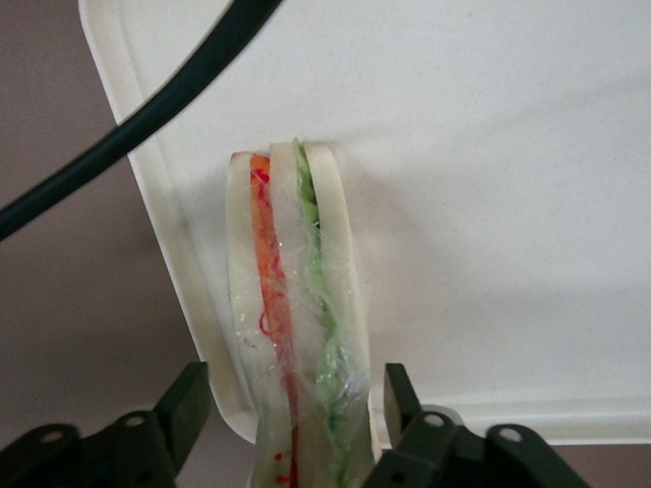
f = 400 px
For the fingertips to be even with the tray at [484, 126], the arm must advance 1.9 centimeters.
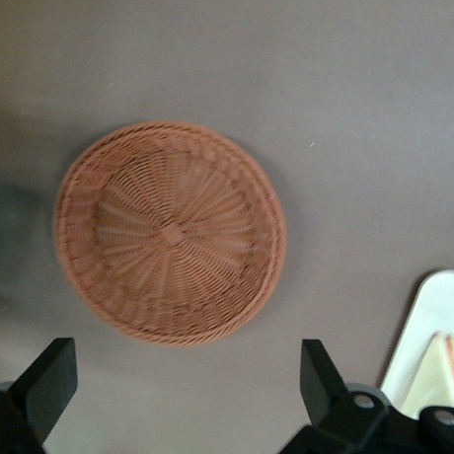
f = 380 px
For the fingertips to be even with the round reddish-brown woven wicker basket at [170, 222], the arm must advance 35.0 centimeters.
